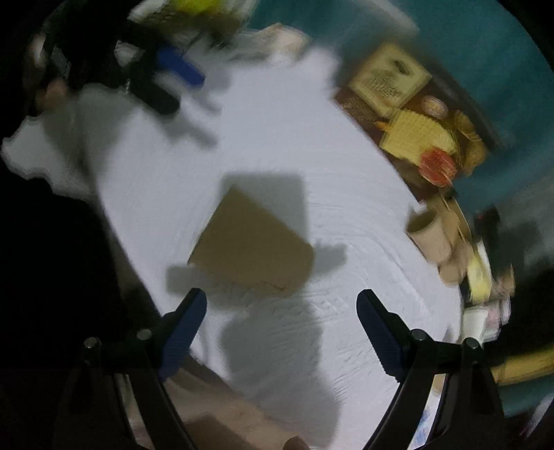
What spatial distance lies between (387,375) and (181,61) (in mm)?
430

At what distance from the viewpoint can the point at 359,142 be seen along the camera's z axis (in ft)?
1.287

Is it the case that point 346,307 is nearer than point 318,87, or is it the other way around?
point 346,307

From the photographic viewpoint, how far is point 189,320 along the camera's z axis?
0.091 m

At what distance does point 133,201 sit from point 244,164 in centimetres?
13.6

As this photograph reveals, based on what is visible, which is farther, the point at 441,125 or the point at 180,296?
the point at 441,125

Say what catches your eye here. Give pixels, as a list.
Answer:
- cup (253, 242)

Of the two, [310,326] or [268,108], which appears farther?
[268,108]

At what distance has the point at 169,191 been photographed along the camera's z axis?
19.2cm

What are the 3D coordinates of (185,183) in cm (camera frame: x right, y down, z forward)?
(-9.9, -5.0, 20.3)

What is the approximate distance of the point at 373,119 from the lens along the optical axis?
393mm

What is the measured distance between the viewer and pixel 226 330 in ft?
0.547

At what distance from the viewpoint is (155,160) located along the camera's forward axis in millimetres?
197

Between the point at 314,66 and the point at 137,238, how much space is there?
55.9 cm

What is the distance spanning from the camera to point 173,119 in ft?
0.745

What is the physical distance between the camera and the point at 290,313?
0.646 ft

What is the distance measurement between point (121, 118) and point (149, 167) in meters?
0.107

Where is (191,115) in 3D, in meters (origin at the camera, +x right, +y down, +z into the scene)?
(-0.121, -0.159, 0.241)
